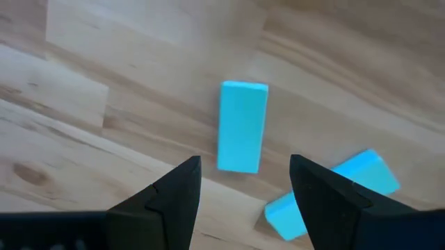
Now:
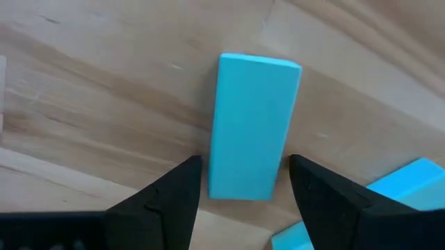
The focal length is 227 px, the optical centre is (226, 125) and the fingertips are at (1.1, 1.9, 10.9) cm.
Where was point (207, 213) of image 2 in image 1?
[216, 184]
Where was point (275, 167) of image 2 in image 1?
[259, 152]
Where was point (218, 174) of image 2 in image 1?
[221, 153]
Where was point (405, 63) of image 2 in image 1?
[343, 84]
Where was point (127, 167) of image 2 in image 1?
[168, 150]
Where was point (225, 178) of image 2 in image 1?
[225, 155]
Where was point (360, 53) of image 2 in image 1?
[312, 79]
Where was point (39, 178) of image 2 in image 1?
[119, 156]
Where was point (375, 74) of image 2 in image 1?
[324, 91]
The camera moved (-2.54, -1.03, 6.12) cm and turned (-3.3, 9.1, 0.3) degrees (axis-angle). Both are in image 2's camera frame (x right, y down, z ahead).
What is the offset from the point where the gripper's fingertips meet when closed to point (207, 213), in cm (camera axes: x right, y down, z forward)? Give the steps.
Same point in image 1: (216, 184)
Lens distortion: small
Without the rotation = (216, 184) rotated by (3.3, -9.1, -0.3) degrees = (180, 171)
Disparity in y = 171 − 213 = -42 px
Pixels from centre = 171 − 125 = 46 px
Depth = (focal length × move down − pixels from centre × move ahead) ÷ disparity = (227 × (-1.03) − 46 × 6.12) ÷ (-42) = (-233.81 − 281.52) ÷ (-42) = -515.33 ÷ (-42) = 12.3 cm
Right of the camera = (x − centre x) × depth ÷ focal length = (207 − 226) × 12.3 ÷ 227 = -1.0 cm
Down from the camera = (y − centre y) × depth ÷ focal length = (213 − 125) × 12.3 ÷ 227 = 4.8 cm
Offset = (right, down, depth) − fingertips = (-1.0, 4.8, 12.3) − (1.1, 1.9, 10.9) = (-2.1, 2.9, 1.4) cm
Between the fingers? no
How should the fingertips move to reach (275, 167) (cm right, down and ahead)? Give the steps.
Same point in image 1: (259, 152)
Lens distortion: small
Without the rotation = (259, 152) rotated by (3.3, -9.1, -0.3) degrees = (223, 139)
Disparity in x = 223 − 275 = -52 px
Pixels from centre = 223 − 226 = -3 px
Depth = (focal length × move right − pixels from centre × move ahead) ÷ disparity = (227 × (-2.54) − (-3) × 6.12) ÷ (-52) = (-576.58 − (-18.36)) ÷ (-52) = -558.22 ÷ (-52) = 10.7 cm
Right of the camera = (x − centre x) × depth ÷ focal length = (275 − 226) × 10.7 ÷ 227 = 2.3 cm
Down from the camera = (y − centre y) × depth ÷ focal length = (167 − 125) × 10.7 ÷ 227 = 2.0 cm
Offset = (right, down, depth) − fingertips = (2.3, 2.0, 10.7) − (1.1, 1.9, 10.9) = (1.2, 0.1, -0.2) cm
Between the fingers? yes
